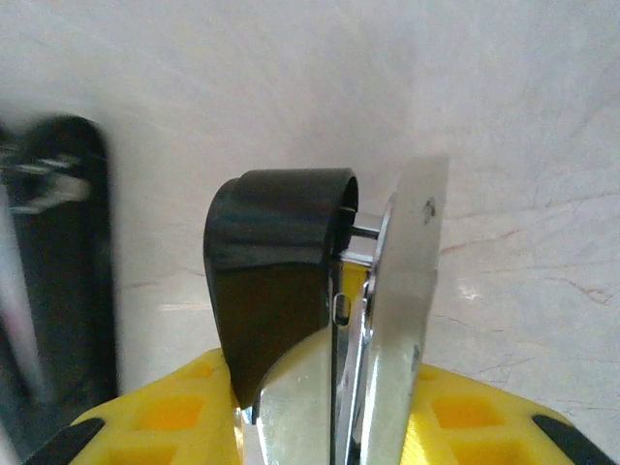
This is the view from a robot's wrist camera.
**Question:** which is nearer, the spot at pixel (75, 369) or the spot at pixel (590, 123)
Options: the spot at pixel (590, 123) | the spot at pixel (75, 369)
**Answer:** the spot at pixel (590, 123)

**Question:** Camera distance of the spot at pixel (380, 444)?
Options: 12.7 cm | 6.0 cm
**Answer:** 6.0 cm

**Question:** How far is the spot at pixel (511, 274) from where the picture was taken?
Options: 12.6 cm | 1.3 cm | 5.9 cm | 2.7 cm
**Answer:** 12.6 cm

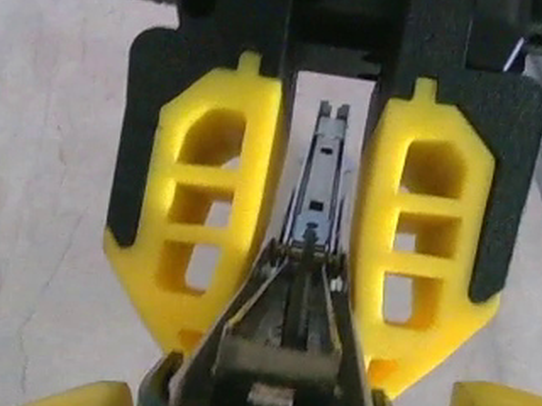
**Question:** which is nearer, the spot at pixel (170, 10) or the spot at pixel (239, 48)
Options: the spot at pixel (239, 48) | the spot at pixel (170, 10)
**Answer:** the spot at pixel (239, 48)

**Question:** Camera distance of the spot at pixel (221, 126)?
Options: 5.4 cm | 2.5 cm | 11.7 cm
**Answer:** 11.7 cm

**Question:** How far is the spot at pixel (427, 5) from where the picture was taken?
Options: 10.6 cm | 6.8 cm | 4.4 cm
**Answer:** 10.6 cm

